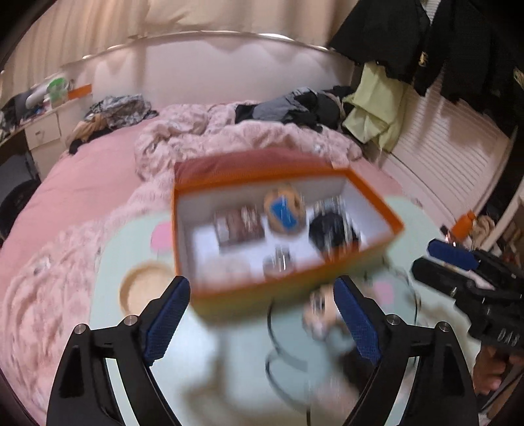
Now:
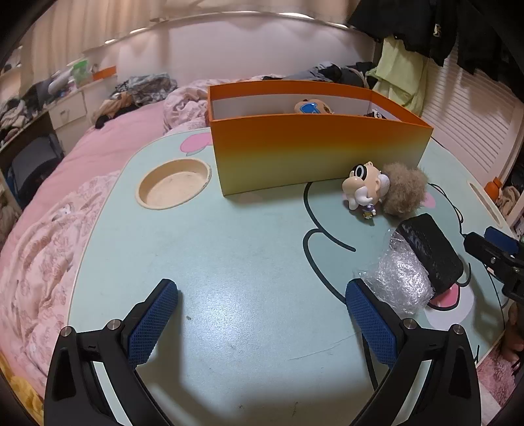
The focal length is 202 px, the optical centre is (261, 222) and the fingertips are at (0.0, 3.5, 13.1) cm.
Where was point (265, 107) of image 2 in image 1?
[236, 200]
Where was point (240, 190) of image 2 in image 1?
[211, 314]
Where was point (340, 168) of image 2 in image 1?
[304, 286]
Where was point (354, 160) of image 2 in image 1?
[317, 283]
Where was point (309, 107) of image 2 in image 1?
[279, 209]
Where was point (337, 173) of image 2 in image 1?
[300, 292]
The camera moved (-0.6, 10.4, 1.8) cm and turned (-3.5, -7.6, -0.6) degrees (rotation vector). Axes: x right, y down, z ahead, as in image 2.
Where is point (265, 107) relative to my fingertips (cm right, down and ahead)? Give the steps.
Match in image 1: (236, 200)
Lens distortion: too large to triangulate
Depth: about 22.5 cm
Right of the camera: about 0.5 cm
Down from the camera: about -14.5 cm
Offset = (right, down, depth) - fingertips = (0.5, -14.5, 22.5) - (0.0, 3.5, 13.1) = (0.5, -18.0, 9.4) cm
Between the fingers? no
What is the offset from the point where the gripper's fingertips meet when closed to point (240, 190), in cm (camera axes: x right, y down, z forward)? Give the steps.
Match in image 1: (211, 314)
Lens distortion: too large to triangulate
Depth: about 16.2 cm
Right of the camera = (x - centre x) * depth / focal length = (240 - 261) * 16.2 / 202 = -1.7 cm
Down from the camera = (y - centre y) * depth / focal length = (190 - 222) * 16.2 / 202 = -2.6 cm
Offset = (right, down, depth) - fingertips = (-1.7, -2.6, 16.2) - (0.0, 3.5, 13.1) = (-1.7, -6.1, 3.1) cm
Between the fingers? no
